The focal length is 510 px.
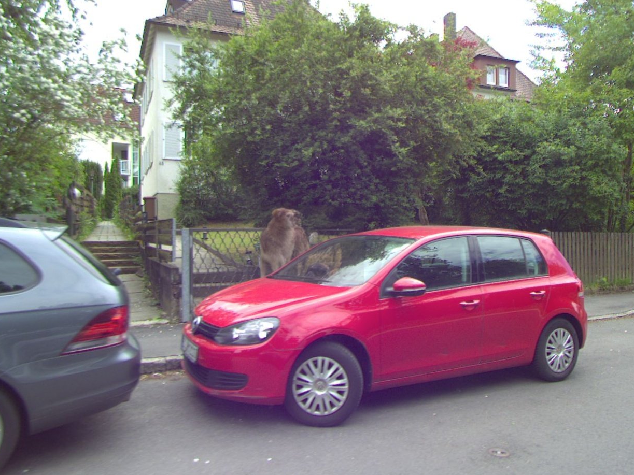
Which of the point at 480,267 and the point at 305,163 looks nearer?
the point at 480,267

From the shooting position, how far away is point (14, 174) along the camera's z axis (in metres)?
6.71

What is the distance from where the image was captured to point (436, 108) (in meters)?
8.14

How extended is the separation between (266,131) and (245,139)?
48.2 inches

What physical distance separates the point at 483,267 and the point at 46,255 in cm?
351

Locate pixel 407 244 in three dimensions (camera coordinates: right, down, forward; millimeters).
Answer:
(776, 56, 4325)

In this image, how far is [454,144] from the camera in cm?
975

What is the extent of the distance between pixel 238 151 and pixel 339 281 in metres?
6.04

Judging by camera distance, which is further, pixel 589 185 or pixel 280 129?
pixel 589 185

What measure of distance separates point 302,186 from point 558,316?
472 centimetres

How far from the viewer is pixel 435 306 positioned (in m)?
4.25

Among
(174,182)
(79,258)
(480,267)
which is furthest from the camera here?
(174,182)

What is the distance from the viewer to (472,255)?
4636 mm

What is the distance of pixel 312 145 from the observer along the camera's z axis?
7.92 meters

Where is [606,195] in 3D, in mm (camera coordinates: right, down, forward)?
(6318, -890, 10877)

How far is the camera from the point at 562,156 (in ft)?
37.6

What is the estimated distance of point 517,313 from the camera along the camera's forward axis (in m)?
4.71

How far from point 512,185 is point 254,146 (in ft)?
21.1

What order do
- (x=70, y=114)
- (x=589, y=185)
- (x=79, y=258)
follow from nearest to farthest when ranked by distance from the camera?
(x=79, y=258) < (x=70, y=114) < (x=589, y=185)

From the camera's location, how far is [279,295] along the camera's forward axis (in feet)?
12.8

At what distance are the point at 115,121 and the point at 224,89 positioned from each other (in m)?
1.68

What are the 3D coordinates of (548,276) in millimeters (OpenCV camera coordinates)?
(2312, 373, 5016)
